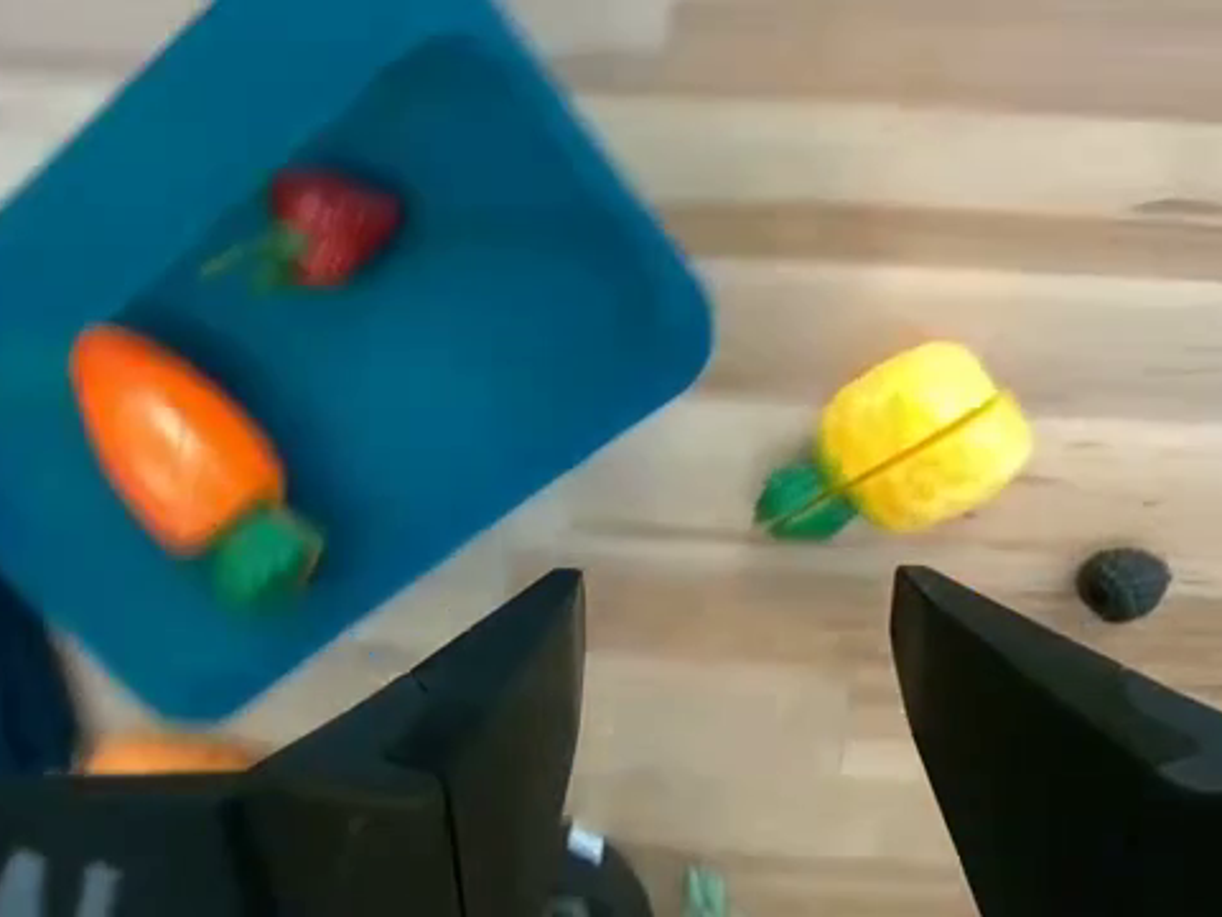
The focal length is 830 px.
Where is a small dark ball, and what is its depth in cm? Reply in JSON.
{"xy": [1121, 582], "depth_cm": 25.3}
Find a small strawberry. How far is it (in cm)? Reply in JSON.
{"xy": [334, 215], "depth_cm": 22.0}
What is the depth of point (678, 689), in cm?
28.7
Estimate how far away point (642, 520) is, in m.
0.275
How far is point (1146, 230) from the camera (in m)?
0.242
